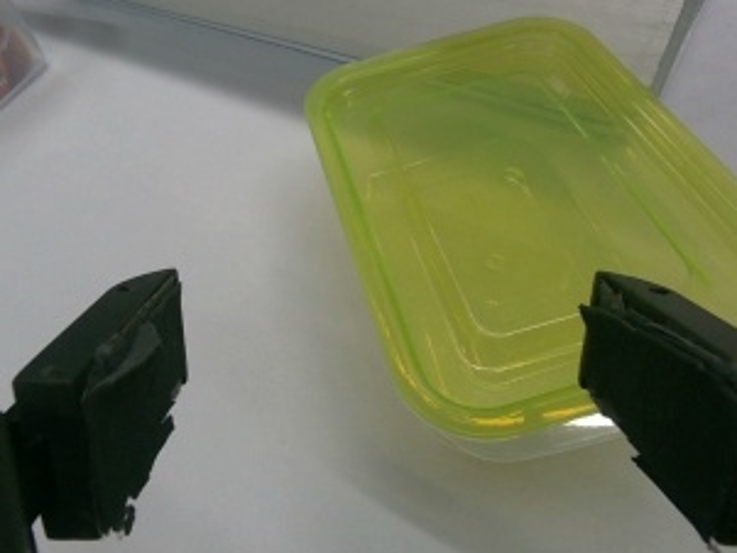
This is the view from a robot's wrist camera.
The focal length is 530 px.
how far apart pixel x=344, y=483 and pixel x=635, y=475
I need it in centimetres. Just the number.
8.6
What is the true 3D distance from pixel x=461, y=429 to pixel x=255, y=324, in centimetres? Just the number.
10.2
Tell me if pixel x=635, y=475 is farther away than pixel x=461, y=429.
yes
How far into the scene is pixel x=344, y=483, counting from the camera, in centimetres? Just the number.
16.7
